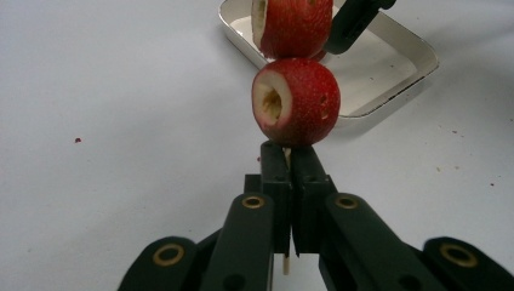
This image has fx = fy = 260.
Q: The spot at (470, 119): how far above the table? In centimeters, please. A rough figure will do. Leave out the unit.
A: 0
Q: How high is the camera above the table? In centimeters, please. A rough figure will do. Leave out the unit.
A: 13
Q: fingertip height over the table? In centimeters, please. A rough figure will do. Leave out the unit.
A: 4
